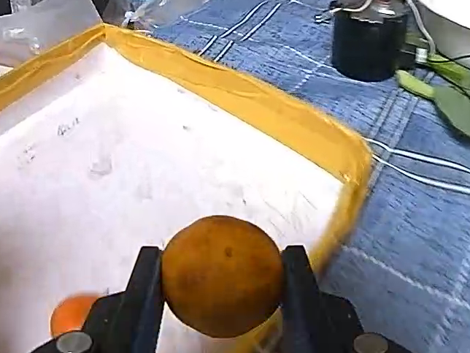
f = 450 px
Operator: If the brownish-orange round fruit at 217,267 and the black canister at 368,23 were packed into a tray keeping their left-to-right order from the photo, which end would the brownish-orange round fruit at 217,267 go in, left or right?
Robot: left
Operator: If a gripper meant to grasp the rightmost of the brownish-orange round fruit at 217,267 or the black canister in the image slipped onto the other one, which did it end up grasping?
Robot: the brownish-orange round fruit
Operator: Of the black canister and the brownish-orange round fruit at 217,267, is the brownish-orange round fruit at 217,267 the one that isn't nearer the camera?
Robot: no
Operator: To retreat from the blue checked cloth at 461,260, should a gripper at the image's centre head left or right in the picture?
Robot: left
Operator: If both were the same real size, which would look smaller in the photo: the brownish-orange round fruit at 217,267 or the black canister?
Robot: the black canister
